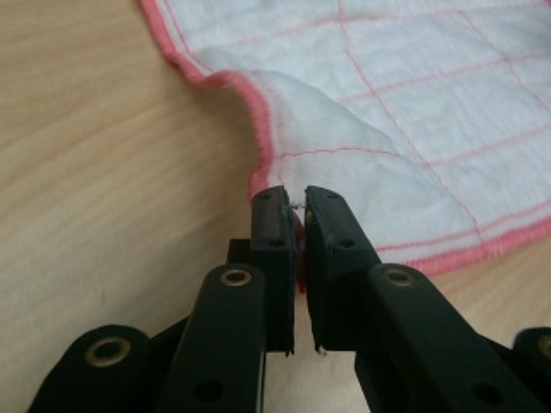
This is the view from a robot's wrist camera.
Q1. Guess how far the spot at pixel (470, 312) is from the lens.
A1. approx. 140 millimeters

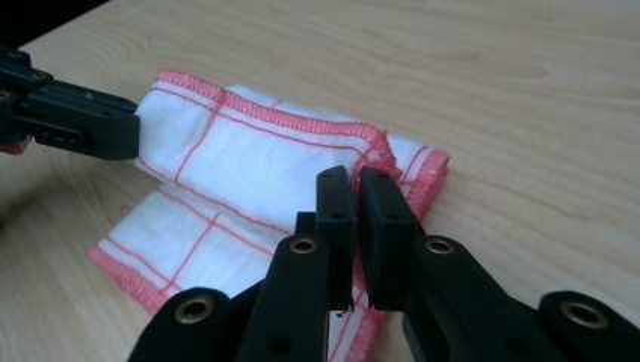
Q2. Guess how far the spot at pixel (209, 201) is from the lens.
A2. approx. 131 millimeters

